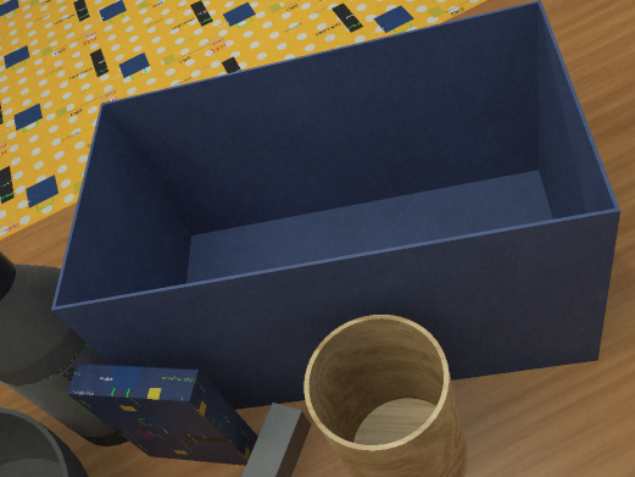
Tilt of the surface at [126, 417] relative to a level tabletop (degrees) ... 90
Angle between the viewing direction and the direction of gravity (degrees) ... 40
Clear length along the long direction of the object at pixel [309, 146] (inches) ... 9
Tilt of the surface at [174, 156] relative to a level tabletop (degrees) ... 90
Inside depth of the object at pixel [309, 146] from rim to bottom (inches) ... 5
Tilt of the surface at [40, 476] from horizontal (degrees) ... 0
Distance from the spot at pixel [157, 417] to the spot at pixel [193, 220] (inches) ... 7
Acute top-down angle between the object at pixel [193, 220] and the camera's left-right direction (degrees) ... 2
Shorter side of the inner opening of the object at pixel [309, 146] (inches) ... 5
